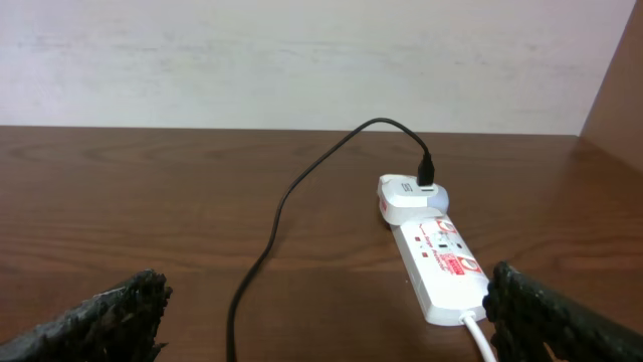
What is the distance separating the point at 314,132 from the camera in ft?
1.964

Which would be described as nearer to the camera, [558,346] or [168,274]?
[558,346]

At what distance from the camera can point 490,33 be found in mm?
546

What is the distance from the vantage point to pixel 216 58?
540mm

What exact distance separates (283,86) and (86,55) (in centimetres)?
32.1

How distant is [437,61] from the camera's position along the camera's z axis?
56.5 centimetres

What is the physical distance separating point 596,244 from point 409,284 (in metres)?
0.229

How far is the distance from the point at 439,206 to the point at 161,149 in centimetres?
43.0

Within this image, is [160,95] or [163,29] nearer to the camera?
[163,29]

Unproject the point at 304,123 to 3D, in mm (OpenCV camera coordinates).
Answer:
(-26, -105, 609)

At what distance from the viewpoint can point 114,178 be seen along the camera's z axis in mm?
448

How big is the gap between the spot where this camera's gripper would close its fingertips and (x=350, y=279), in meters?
0.222

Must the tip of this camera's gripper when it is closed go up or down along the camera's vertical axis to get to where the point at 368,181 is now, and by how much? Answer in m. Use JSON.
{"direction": "up", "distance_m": 0.032}

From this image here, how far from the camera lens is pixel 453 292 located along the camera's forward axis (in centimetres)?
26.9

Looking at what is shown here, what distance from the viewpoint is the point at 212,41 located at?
525 millimetres

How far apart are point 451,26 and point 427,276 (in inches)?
17.28

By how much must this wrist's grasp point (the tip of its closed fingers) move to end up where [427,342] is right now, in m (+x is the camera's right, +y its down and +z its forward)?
(0.085, 0.093, 0.159)

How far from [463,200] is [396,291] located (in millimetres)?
187

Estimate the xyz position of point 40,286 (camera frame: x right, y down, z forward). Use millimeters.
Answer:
(-251, 96, 292)

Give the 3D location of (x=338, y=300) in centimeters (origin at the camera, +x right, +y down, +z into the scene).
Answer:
(1.7, 10.6, 28.7)

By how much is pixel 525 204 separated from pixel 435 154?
0.157 m

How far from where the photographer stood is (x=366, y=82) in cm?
57.8

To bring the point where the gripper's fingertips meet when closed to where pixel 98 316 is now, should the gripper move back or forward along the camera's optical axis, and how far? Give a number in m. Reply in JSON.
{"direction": "back", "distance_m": 0.025}

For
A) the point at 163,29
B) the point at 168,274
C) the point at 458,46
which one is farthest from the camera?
the point at 458,46

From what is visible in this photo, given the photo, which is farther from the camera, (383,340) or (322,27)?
(322,27)

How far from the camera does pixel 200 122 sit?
0.594 meters

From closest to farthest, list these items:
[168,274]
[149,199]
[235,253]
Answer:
[168,274] < [235,253] < [149,199]
